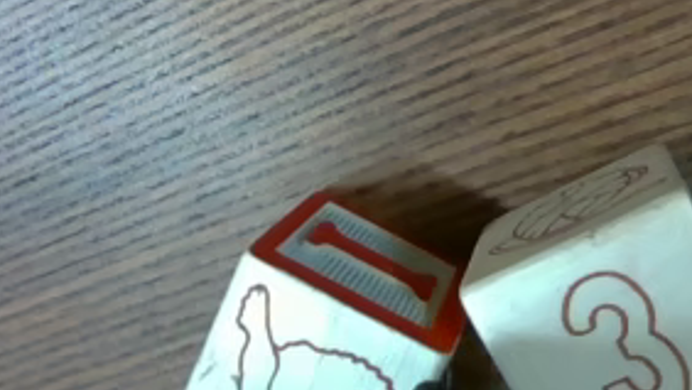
Input: Is the spot at column 1, row 283 less than 8 cm out from the lens? True or false?
Output: False
Input: At what distance from the camera does the spot at column 334, row 55 appear? A rough figure will do.
Output: From where the picture was taken, the spot at column 334, row 55 is about 12 cm away.
Input: Determine whether the spot at column 624, row 325 is positioned at a distance of less than 5 cm from the camera. True or false?
Output: False
Input: Need depth of the spot at column 339, row 165 from the camera. A rough figure will do.
Output: The depth of the spot at column 339, row 165 is 13 cm.
